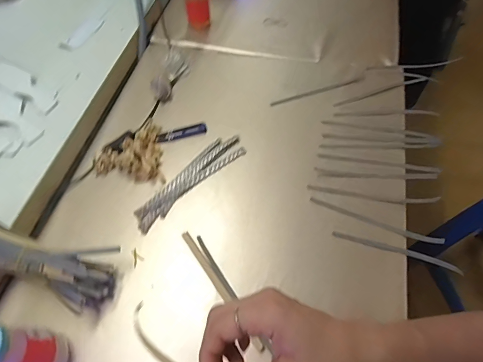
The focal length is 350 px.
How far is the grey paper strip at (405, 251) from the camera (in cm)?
49.3
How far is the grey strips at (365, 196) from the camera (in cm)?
53.2
